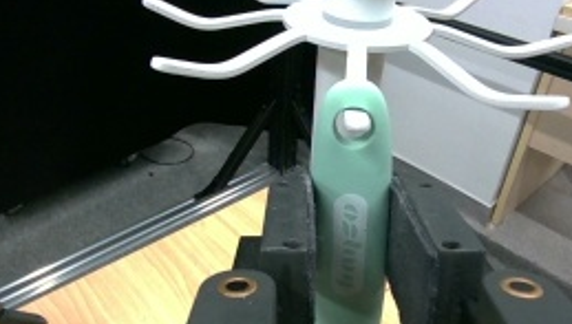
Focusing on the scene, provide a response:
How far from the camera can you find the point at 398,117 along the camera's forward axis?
172.8cm

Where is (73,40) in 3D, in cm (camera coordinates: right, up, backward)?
(-61.5, 35.2, -143.6)

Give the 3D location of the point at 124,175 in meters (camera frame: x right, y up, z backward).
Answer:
(-0.605, -0.051, -1.838)

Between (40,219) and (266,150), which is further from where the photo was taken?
(266,150)

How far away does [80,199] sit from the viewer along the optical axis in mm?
1714

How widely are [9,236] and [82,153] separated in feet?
1.117

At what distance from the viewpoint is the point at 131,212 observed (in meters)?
1.671

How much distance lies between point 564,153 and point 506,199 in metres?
0.250

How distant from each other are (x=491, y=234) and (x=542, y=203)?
0.978ft

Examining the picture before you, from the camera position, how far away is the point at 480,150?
152.0 cm

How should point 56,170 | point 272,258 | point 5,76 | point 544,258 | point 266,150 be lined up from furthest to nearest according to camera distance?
point 266,150 > point 56,170 > point 544,258 > point 5,76 > point 272,258

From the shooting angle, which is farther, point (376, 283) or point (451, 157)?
point (451, 157)

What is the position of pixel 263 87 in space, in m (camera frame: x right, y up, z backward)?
(-0.091, 0.319, -2.074)

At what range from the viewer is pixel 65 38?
141.6cm

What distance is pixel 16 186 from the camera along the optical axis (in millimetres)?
1514

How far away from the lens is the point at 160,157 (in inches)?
76.44

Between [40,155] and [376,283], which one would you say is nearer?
[376,283]

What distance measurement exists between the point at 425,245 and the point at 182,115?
187.0cm

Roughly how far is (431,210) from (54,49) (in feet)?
4.994

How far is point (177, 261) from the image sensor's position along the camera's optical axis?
0.625m

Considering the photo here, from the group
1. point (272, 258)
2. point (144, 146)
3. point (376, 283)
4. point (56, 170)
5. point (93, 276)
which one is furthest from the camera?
point (144, 146)

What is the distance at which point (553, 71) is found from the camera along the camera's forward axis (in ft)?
3.207

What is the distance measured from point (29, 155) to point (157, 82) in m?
0.480
